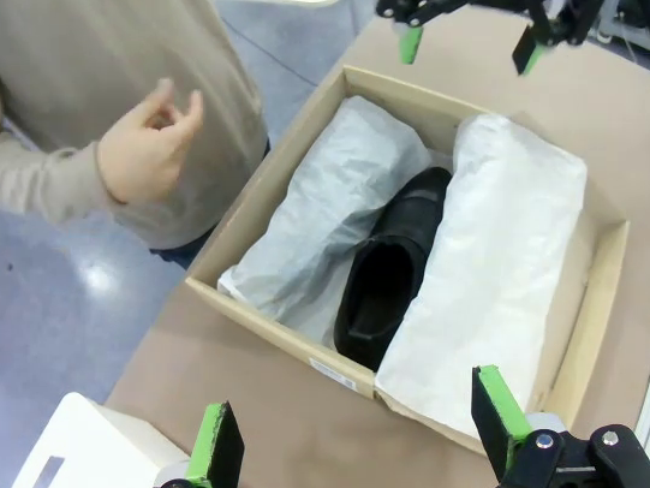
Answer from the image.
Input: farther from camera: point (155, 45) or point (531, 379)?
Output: point (155, 45)
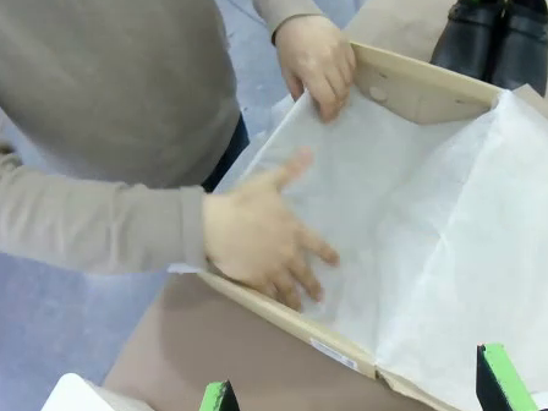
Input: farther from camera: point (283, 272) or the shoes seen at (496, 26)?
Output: the shoes seen at (496, 26)
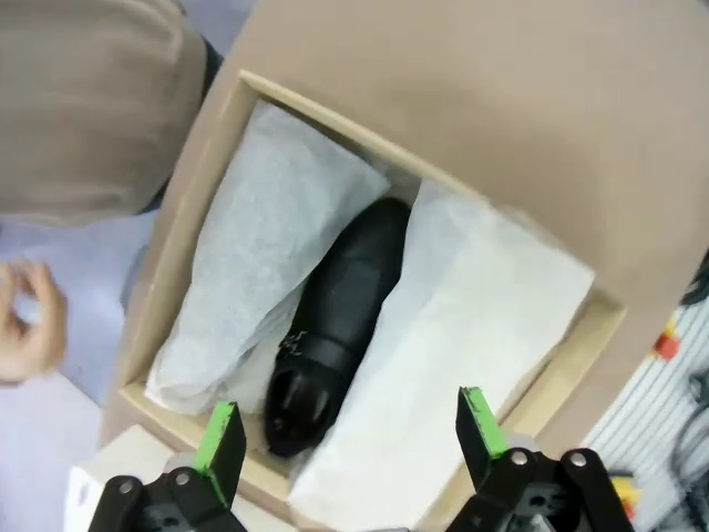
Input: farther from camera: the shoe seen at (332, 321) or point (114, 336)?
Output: point (114, 336)
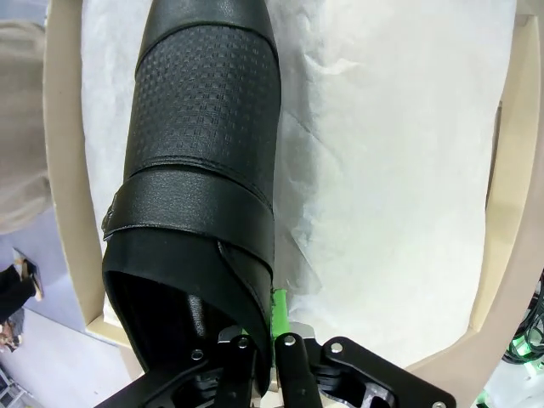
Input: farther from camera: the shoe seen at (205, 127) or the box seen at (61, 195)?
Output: the box
